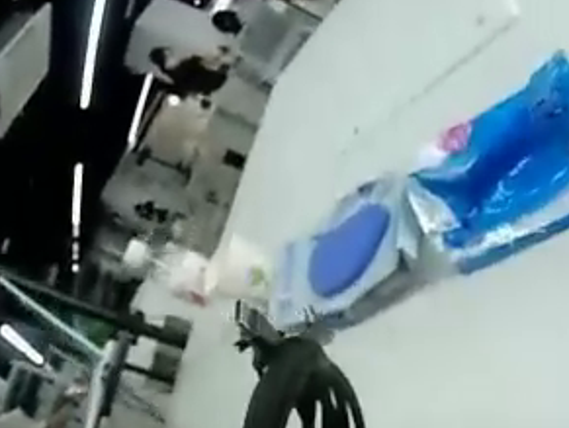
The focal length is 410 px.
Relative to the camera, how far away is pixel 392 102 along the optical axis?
420 millimetres

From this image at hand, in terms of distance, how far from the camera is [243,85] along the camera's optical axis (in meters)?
3.691

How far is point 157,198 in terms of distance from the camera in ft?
17.719

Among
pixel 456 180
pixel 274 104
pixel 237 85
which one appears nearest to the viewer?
pixel 456 180

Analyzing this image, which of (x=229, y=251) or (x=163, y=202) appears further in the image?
(x=163, y=202)

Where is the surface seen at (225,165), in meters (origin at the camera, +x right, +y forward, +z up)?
(-0.710, 5.080, 0.617)

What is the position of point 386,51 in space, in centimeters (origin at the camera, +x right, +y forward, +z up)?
(13.3, 49.7, 21.4)

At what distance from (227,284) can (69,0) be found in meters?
4.657

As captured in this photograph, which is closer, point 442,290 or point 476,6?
point 442,290

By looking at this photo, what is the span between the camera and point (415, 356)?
0.229 metres

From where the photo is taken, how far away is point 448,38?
0.362 metres

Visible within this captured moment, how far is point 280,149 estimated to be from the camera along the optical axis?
775 mm

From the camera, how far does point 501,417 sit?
155 millimetres

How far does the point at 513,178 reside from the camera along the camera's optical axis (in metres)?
0.206

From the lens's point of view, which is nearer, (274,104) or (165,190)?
(274,104)

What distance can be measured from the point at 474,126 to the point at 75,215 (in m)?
6.069

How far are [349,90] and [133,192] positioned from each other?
17.279 ft

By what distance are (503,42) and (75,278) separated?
19.234 feet

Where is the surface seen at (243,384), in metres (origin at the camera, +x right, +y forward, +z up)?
(-0.045, 0.443, -0.194)

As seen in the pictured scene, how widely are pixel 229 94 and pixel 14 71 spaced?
6.438 ft

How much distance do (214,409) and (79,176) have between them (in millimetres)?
5641

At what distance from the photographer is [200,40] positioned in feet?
16.755

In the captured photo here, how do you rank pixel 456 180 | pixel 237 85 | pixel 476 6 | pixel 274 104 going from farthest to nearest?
pixel 237 85, pixel 274 104, pixel 476 6, pixel 456 180
